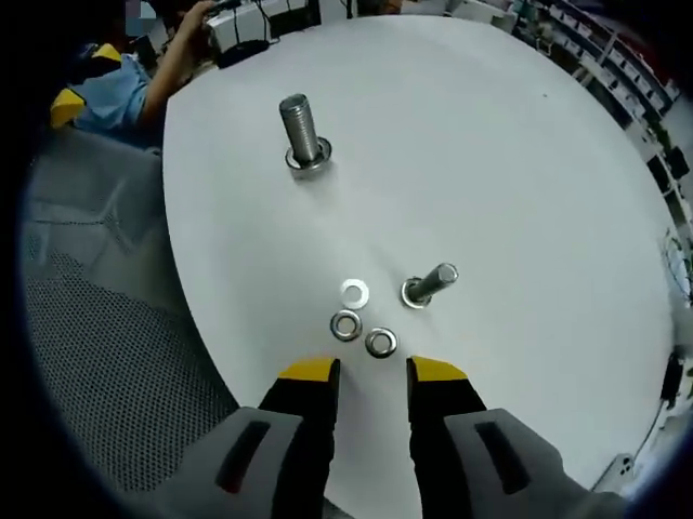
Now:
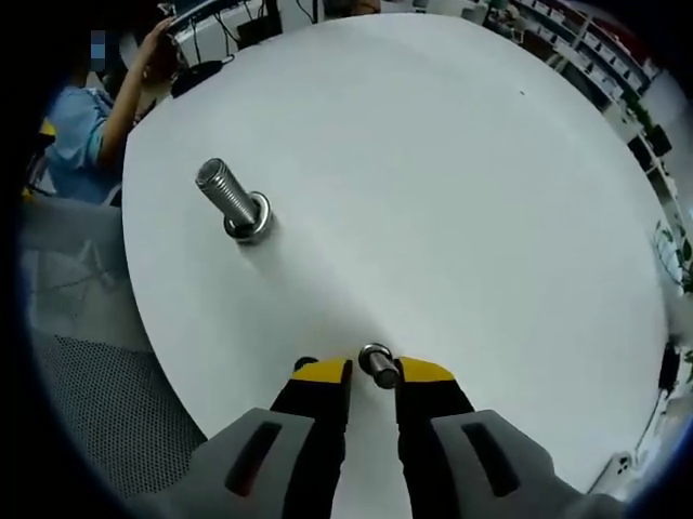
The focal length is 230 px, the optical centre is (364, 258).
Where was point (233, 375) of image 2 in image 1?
[268, 299]
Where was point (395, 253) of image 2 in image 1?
[434, 199]
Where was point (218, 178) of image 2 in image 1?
[298, 109]
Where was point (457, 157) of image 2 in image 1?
[484, 137]
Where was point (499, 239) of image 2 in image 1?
[519, 204]
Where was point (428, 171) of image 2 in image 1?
[460, 144]
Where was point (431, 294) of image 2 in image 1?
[464, 236]
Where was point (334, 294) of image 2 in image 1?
[380, 225]
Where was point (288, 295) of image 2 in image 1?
[338, 223]
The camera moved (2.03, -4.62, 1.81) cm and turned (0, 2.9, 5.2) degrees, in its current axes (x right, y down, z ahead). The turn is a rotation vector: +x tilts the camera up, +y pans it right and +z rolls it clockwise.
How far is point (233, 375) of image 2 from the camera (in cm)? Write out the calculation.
Same point in image 1: (268, 299)
Lens distortion: too large to triangulate
Estimated depth ~ 12.2 cm
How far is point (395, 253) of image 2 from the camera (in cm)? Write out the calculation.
Same point in image 1: (434, 199)
Lens distortion: small
With the camera's turn undone = (434, 199) rotated by (0, -2.9, -5.2) degrees = (416, 194)
Parallax in y = 194 - 253 = -59 px
Pixels from centre = 194 - 258 = -64 px
Depth = (focal length * move down - pixels from centre * move ahead) / parallax = (230 * (-4.62) - (-64) * 1.81) / (-59) = (-1062.6 - (-115.84)) / (-59) = -946.76 / (-59) = 16.0 cm
